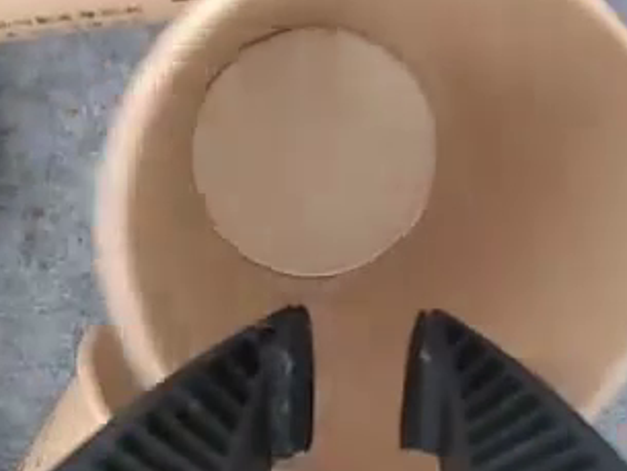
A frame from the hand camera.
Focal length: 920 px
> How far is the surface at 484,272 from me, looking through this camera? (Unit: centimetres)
Roughly 17.1 centimetres from the viewpoint.
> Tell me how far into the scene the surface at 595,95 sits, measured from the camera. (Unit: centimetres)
Its depth is about 13.1 centimetres.
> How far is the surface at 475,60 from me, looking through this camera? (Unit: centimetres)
Maybe 16.0 centimetres.
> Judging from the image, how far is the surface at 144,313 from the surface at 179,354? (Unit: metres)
It's about 0.013 metres.
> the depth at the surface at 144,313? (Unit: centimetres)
It's 11.6 centimetres away.
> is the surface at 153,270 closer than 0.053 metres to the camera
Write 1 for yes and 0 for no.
0
